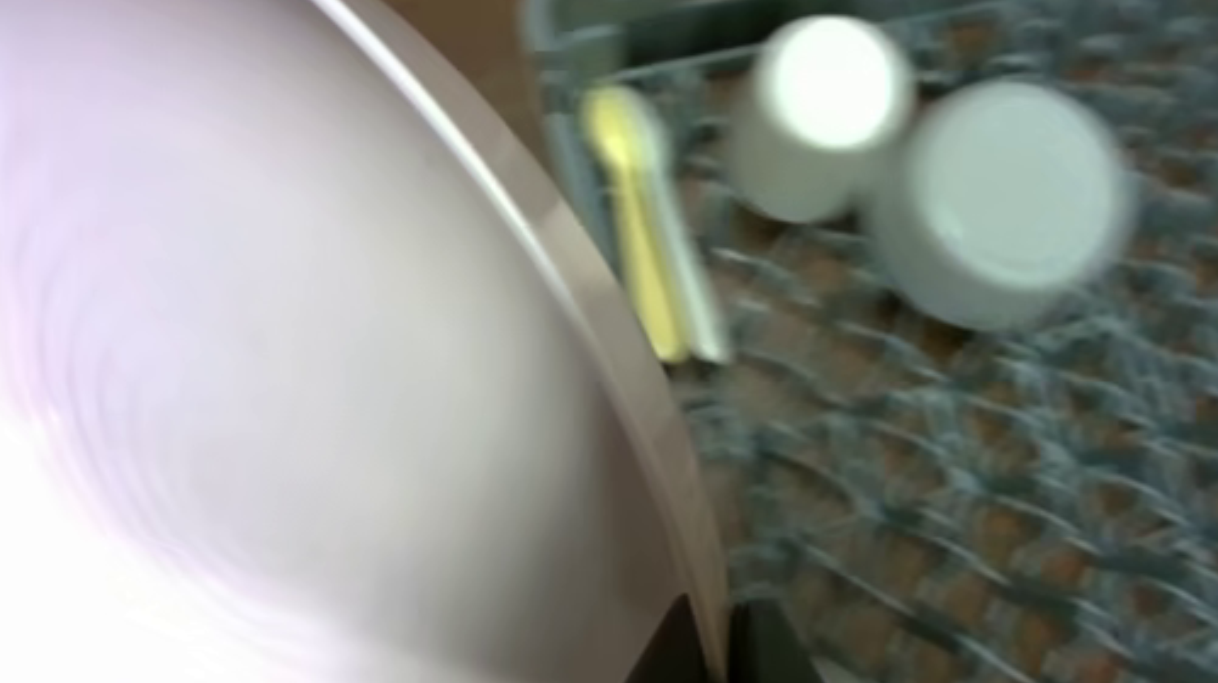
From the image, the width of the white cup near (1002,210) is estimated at 11.5 centimetres.
